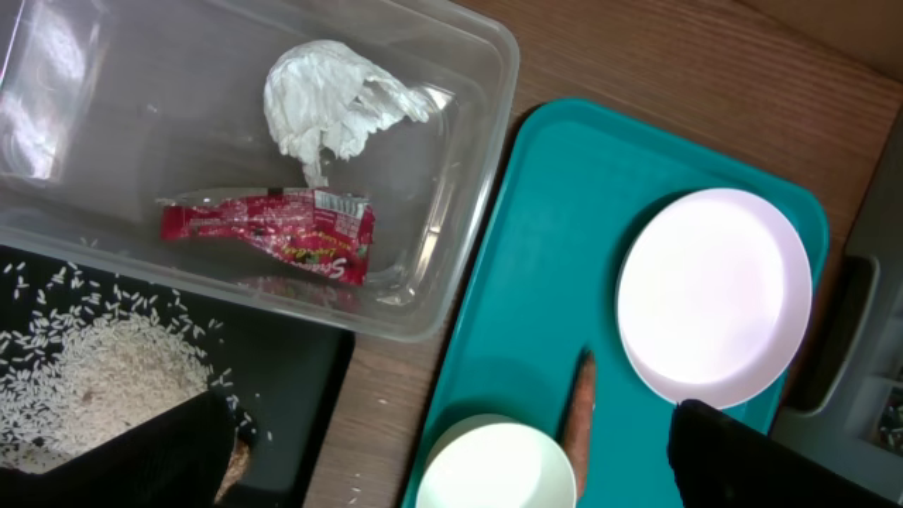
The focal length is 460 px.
<question>To fix the centring error on the red wrapper, should the camera be rotated left or right?</question>
<answer>Left</answer>
<question>Ranked by vertical place in the image, with rank 1 nearest the top edge, which of the white tissue or the red wrapper has the higher-numbered rank?</question>
<answer>The red wrapper</answer>
<question>Sweeping a ruler's edge bottom-to-top across the picture, which object does it meet first, the white tissue or the red wrapper?</question>
<answer>The red wrapper</answer>
<question>If someone looks at this photo as it is, which side, right or left, should they search for the plate located at <716, 280>?</question>
<answer>Right</answer>
<question>Seen from the camera, to align the gripper with the red wrapper, should I move the red wrapper left or right?</question>
<answer>Right</answer>
